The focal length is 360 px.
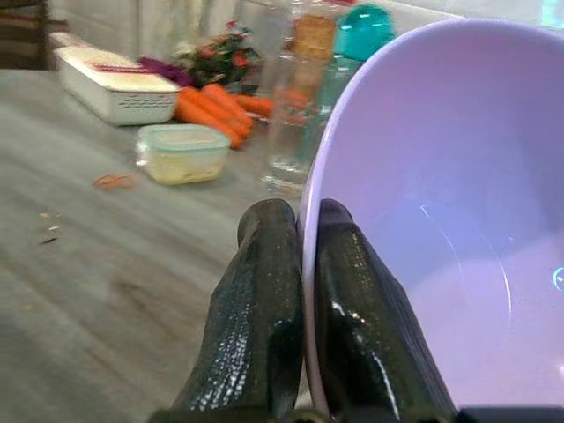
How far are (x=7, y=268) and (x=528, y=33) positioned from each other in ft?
0.97

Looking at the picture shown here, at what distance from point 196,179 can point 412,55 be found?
32.0 cm

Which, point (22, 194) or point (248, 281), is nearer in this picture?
point (248, 281)

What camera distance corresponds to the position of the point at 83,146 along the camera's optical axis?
0.41 meters

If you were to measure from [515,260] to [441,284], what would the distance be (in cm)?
3.4

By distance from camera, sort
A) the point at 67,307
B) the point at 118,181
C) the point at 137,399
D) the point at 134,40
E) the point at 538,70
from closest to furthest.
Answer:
the point at 538,70
the point at 137,399
the point at 67,307
the point at 118,181
the point at 134,40

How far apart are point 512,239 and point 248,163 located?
0.37 meters

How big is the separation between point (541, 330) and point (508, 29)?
10.9 centimetres

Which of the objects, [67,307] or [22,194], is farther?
[22,194]

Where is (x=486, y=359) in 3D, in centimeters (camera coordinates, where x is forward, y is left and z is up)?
(12.9, -7.4, -5.6)

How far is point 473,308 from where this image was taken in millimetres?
135

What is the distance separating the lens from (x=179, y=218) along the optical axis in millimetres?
328

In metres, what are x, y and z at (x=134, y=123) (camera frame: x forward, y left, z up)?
(0.500, 0.207, 0.115)

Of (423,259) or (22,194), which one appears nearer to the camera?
(423,259)

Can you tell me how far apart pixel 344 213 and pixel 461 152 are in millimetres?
78

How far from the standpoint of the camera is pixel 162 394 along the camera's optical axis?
0.18m

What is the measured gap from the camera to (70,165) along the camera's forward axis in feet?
1.21

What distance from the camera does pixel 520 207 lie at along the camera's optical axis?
0.456 feet

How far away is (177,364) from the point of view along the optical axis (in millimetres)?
201

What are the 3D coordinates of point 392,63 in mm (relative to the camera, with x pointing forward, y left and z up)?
(91, -28, 36)

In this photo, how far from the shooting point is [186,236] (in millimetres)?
306

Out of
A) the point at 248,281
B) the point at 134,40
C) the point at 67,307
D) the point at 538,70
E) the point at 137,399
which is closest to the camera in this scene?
the point at 248,281

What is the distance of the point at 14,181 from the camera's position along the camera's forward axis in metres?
0.32
